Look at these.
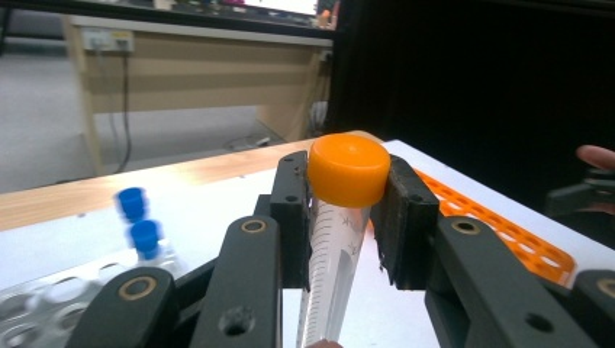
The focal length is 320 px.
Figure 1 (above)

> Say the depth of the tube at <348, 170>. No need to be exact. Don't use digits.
nine centimetres
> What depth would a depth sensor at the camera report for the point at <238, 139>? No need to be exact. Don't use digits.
two hundred ten centimetres
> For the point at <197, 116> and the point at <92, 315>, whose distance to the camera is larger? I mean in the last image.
the point at <197, 116>
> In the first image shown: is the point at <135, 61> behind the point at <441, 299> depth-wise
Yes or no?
yes
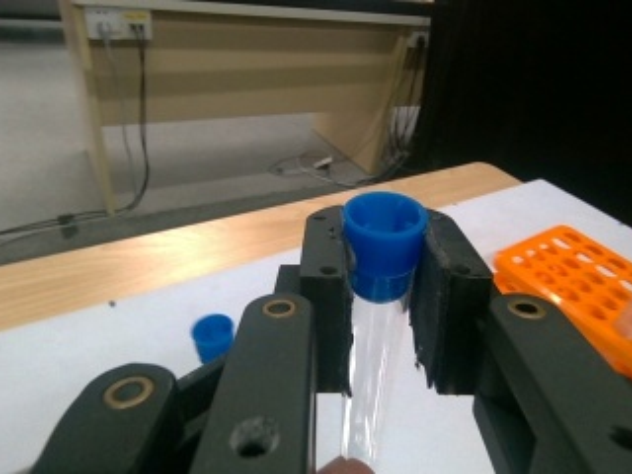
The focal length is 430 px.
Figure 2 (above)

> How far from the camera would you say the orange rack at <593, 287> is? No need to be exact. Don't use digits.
thirty-five centimetres
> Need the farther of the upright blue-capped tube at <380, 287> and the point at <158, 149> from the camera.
the point at <158, 149>
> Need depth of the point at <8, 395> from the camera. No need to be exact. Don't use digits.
twenty-seven centimetres
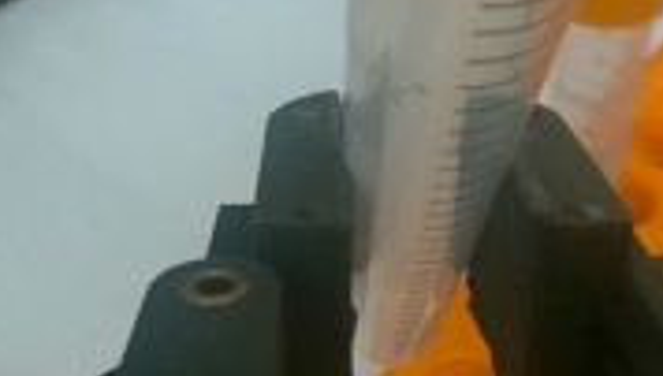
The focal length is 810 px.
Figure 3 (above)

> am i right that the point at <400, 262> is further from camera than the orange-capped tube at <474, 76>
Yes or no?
yes
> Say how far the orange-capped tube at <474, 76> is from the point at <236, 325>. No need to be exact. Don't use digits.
three centimetres
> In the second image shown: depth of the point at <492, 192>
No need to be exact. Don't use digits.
sixty-two centimetres
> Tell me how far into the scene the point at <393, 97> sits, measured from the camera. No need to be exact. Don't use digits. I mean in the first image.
one hundred forty-four centimetres
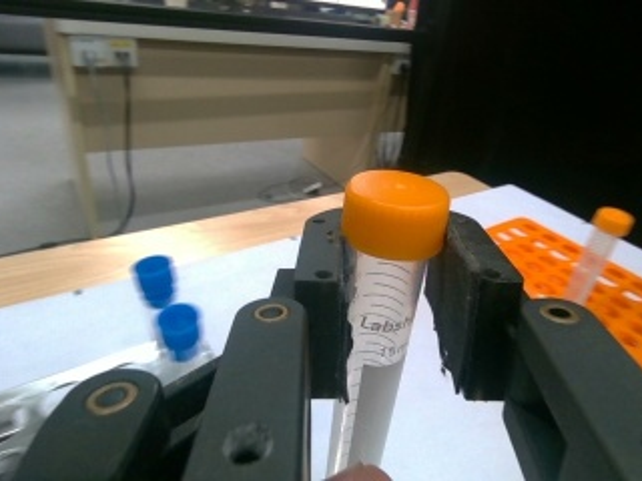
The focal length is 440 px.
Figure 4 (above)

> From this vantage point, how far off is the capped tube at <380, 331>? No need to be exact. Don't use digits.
ten centimetres
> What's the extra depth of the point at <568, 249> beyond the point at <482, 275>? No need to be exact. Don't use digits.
thirty-four centimetres
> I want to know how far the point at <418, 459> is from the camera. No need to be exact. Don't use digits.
twenty-six centimetres
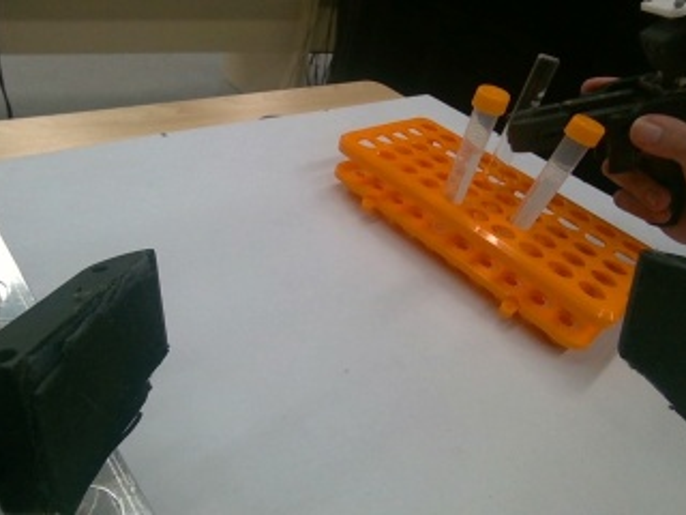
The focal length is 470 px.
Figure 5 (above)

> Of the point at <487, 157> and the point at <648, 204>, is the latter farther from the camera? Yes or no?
no
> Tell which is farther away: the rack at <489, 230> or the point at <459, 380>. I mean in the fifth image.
the rack at <489, 230>
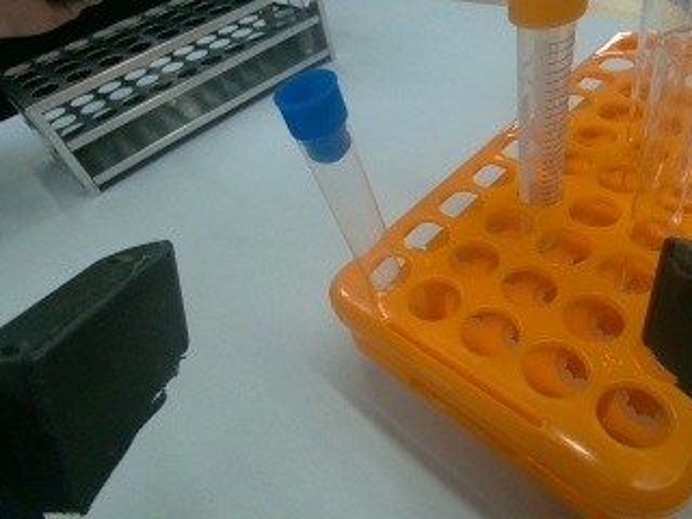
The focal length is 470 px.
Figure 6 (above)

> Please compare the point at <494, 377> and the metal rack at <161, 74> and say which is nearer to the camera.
the point at <494, 377>
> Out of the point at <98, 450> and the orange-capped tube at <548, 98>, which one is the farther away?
the orange-capped tube at <548, 98>
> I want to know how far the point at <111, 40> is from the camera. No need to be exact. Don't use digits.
thirty-eight centimetres
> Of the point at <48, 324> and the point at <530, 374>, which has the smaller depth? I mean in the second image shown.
the point at <530, 374>
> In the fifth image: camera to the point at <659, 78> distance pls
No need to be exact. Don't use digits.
thirty-three centimetres
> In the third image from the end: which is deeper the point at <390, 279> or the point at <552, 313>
the point at <390, 279>
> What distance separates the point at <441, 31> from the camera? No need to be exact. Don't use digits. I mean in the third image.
six centimetres
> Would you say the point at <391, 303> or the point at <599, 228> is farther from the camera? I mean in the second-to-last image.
the point at <599, 228>
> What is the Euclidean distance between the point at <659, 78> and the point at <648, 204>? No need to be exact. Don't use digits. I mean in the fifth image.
nine centimetres
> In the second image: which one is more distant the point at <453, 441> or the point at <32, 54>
the point at <32, 54>
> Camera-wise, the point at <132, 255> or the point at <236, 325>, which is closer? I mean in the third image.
the point at <236, 325>
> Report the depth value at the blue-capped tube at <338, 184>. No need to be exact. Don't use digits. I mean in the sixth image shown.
thirteen centimetres
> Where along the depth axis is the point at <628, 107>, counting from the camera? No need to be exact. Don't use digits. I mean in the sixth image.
twenty-one centimetres
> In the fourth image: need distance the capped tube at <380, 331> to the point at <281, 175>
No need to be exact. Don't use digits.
two hundred eighteen centimetres
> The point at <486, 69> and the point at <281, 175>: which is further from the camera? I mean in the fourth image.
the point at <281, 175>
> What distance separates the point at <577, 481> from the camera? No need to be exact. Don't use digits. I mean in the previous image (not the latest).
twenty-four centimetres
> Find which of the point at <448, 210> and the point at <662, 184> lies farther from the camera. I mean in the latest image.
the point at <448, 210>
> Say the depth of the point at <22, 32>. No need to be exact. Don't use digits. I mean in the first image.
three hundred four centimetres
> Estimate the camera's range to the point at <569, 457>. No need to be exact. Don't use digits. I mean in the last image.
twelve centimetres
